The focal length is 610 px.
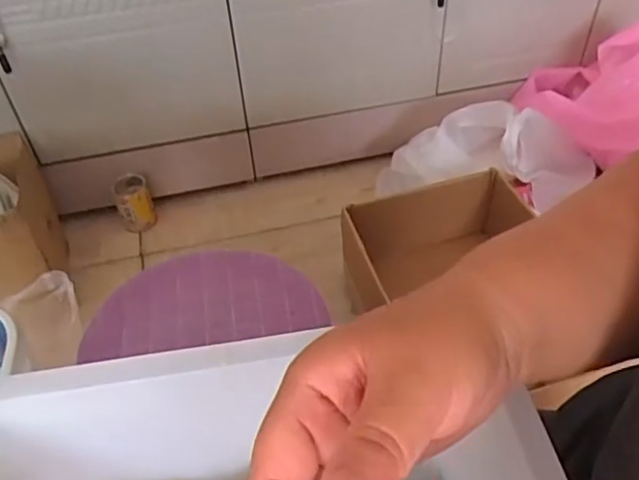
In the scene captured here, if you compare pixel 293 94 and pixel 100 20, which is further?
pixel 293 94

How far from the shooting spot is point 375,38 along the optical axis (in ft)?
3.56

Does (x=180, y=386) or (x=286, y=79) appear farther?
(x=286, y=79)

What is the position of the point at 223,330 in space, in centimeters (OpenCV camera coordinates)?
(-11.0, 10.4, 69.6)

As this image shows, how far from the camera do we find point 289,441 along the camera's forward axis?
207mm

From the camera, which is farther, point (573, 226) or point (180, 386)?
point (180, 386)

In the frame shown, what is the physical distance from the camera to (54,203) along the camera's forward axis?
43.89 inches

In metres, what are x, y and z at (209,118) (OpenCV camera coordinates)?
(-0.202, -0.223, 1.110)

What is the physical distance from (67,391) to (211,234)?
90.4cm

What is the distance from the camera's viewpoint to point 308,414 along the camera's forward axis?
0.21 meters

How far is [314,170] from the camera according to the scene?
126.0 centimetres

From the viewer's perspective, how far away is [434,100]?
1.22 metres

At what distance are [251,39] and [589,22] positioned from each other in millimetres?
680

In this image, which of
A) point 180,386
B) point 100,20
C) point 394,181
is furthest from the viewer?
point 394,181

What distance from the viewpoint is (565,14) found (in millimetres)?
1176

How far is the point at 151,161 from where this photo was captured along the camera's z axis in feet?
3.72

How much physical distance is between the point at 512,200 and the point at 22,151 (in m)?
0.84

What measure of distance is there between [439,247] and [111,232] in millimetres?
619

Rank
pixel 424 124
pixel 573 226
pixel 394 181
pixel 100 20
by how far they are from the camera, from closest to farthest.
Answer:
1. pixel 573 226
2. pixel 100 20
3. pixel 394 181
4. pixel 424 124

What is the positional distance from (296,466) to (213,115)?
96.9 cm

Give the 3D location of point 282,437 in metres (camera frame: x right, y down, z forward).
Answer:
(-0.013, 0.067, 0.208)

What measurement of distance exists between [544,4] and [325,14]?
42.8cm

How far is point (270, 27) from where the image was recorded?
3.378ft
